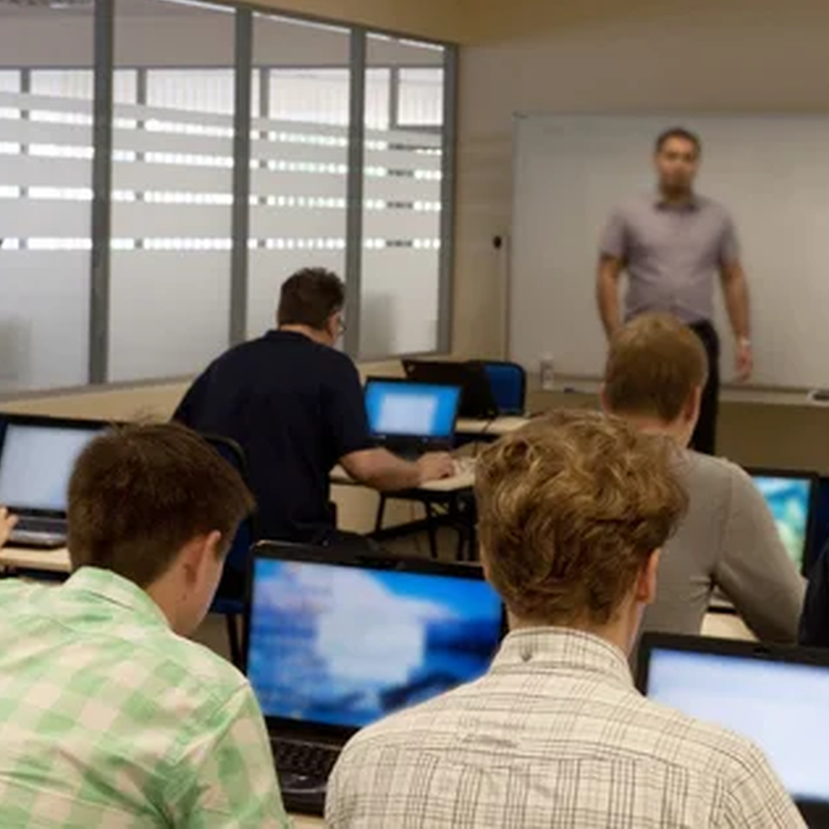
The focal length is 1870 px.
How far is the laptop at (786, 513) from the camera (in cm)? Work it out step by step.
Endpoints: (797, 472), (798, 569)
Real size ≈ 23.8 cm
Size in pixels = √((798 − 797)² + (569 − 472)²) = 97 px
Distance = focal length × real size ÷ size in pixels = 1870 × 23.8 ÷ 97 = 458.8 cm
